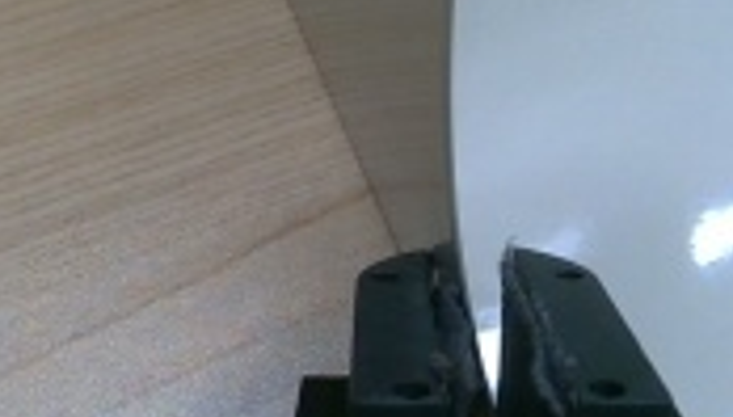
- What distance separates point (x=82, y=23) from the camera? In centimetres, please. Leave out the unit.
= 15
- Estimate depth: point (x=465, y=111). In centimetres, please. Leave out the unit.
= 14
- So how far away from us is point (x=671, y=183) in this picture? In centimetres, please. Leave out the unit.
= 13
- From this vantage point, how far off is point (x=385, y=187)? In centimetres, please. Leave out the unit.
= 12
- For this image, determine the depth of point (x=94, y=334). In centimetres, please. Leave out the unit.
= 12
